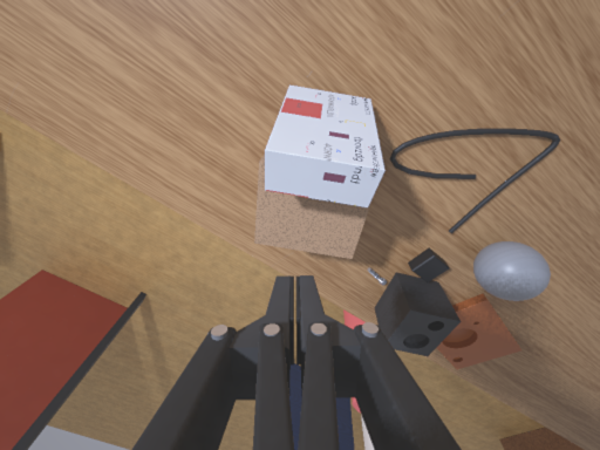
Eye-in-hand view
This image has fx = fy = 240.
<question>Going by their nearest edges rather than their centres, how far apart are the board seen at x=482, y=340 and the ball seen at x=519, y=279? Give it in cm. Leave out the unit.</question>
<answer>3.7</answer>
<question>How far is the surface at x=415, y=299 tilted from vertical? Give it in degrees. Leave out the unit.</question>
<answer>0</answer>
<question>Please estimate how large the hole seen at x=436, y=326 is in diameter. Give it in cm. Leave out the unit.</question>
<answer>1.6</answer>
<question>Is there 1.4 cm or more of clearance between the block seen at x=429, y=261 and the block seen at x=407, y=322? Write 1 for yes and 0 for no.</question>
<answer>0</answer>
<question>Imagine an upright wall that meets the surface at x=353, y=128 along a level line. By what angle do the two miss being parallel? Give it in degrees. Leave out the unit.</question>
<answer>17</answer>
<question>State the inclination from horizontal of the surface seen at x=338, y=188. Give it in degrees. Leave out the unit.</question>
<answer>17</answer>
